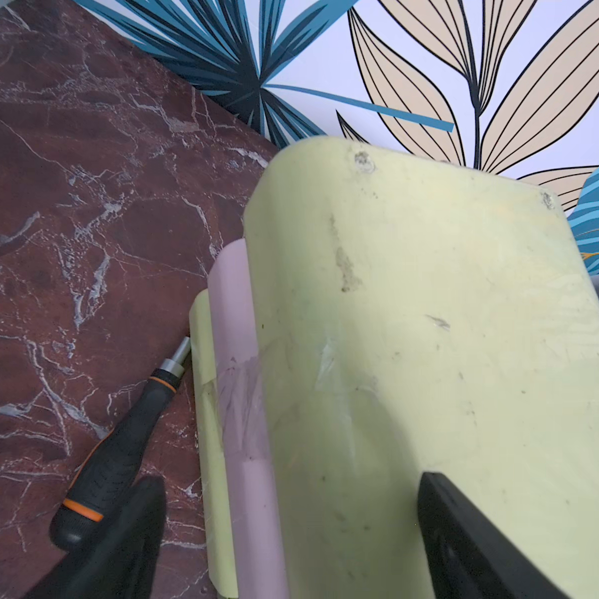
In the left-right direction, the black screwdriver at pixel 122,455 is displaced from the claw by 12 cm to the left.
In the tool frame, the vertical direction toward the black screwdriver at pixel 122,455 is down.
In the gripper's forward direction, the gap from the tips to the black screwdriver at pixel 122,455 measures 10 cm.
